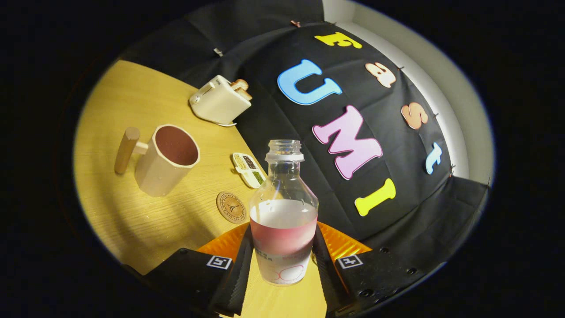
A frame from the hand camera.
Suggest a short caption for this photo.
Gripper holding a bottle by colorful letters
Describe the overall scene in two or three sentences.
A gripper with orange and black fingers holds a clear bottle above a light wooden table. A mug, a small toaster and a round brown disc are on the table. Behind them, large colorful letters are attached to a black cloth.
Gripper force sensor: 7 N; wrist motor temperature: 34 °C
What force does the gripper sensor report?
The gripper force sensor reports 7 N.
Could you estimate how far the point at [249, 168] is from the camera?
~46.8 cm
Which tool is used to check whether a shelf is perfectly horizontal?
A spirit level
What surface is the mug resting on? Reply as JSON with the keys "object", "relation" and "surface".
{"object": "mug", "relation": "on", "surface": "wooden table"}
